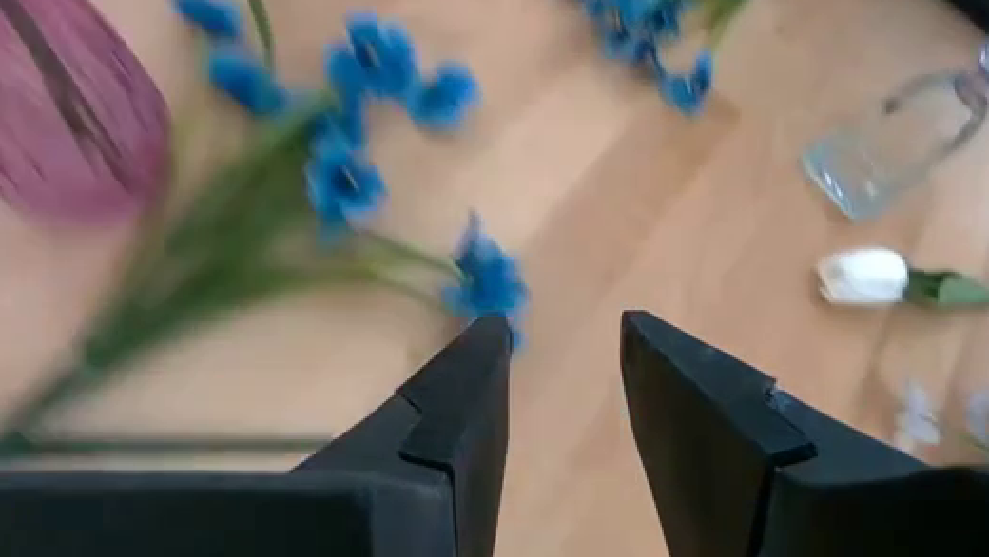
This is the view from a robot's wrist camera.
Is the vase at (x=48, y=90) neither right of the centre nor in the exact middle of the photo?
Yes.

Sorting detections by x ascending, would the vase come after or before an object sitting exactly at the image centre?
Before.

